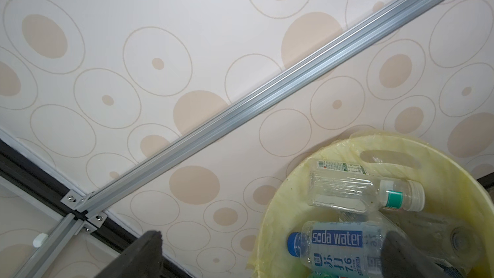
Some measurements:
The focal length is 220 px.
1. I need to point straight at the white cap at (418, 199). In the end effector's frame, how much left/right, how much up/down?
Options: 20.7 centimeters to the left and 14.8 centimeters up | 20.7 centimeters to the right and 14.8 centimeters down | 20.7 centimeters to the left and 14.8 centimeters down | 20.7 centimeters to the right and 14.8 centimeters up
20.7 centimeters to the right and 14.8 centimeters down
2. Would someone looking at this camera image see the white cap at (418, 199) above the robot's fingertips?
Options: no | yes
yes
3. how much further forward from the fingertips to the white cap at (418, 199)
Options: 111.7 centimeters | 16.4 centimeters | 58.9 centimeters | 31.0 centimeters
16.4 centimeters
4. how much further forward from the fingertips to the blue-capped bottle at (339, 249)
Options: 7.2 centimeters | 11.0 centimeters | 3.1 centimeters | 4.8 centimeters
11.0 centimeters
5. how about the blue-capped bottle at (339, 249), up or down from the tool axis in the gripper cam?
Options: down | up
down
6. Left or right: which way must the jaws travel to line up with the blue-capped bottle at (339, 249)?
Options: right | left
right
